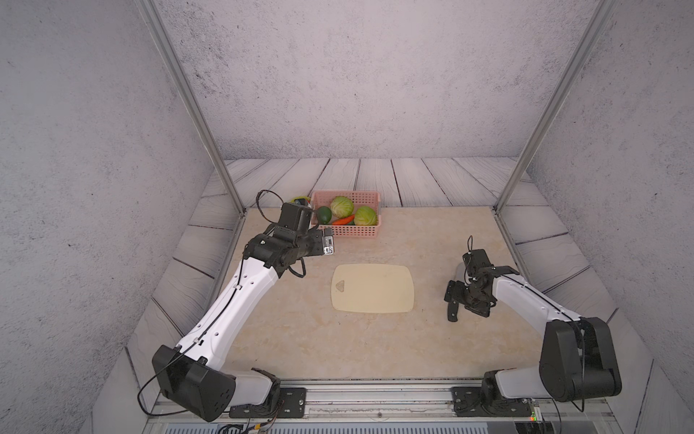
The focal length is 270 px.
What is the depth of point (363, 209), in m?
1.11
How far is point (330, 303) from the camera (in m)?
0.94
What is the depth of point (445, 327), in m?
0.89
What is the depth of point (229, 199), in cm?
119.0
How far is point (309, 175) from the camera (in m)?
1.14
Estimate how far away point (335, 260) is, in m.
1.06
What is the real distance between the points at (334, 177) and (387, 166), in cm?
22.4
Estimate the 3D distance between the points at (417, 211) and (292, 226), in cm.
79.2
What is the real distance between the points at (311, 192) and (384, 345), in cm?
69.1
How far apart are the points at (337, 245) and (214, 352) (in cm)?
71.9
